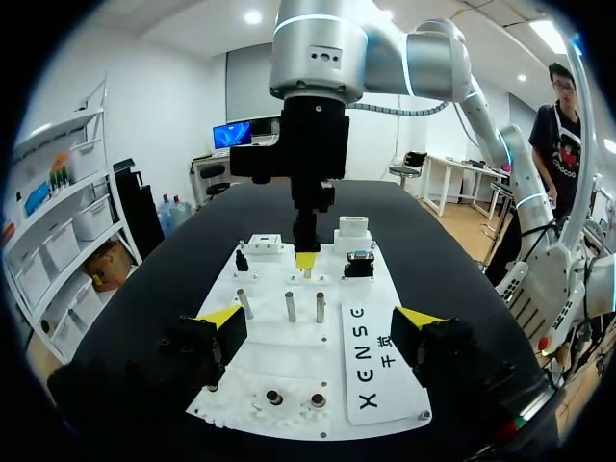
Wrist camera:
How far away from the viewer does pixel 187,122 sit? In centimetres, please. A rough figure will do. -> 196 cm.
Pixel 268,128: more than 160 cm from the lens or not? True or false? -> True.
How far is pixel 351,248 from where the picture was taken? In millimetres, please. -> 325 mm.
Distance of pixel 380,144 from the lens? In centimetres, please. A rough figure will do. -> 275 cm.
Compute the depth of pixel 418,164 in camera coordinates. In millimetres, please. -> 1964 mm.
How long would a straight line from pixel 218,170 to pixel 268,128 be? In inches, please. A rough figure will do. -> 50 in.
